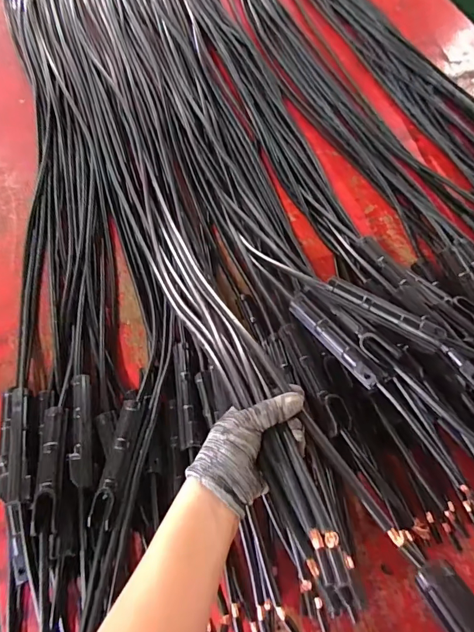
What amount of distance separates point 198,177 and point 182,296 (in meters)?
0.30

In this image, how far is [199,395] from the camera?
1.828 ft

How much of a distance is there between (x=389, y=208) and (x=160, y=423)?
54.7cm

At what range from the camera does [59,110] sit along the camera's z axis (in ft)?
2.77

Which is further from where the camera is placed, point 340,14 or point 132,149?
point 340,14

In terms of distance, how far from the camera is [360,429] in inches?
21.34

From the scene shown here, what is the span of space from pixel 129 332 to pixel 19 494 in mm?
272

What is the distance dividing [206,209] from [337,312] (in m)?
0.33

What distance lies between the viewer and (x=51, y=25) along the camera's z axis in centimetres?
94.5

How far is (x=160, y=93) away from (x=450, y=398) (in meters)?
0.79

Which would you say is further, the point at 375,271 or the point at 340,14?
the point at 340,14

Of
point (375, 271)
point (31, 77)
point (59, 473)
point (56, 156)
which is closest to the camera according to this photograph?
point (59, 473)

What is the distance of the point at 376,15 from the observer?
964mm

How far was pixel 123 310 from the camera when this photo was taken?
0.69 metres

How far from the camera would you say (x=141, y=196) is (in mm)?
753

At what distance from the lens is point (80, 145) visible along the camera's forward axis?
80.9 cm

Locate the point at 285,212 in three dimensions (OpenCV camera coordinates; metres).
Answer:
(0.089, -0.190, 0.764)

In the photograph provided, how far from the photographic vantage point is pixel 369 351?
20.88 inches

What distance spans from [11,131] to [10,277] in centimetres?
34.1

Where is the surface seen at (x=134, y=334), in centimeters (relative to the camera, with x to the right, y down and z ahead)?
(-16.5, 3.0, 67.6)

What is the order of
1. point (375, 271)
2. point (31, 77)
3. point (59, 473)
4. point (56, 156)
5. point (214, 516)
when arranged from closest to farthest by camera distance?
point (214, 516)
point (59, 473)
point (375, 271)
point (56, 156)
point (31, 77)

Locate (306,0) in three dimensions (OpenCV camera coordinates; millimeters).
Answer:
(167, -752, 998)

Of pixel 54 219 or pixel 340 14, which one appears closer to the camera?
pixel 54 219
